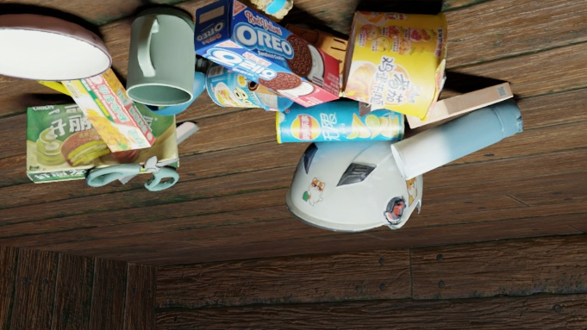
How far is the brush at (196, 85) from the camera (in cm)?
116.8
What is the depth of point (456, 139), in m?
1.266
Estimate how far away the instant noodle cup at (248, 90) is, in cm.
110.5
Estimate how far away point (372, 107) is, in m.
1.133
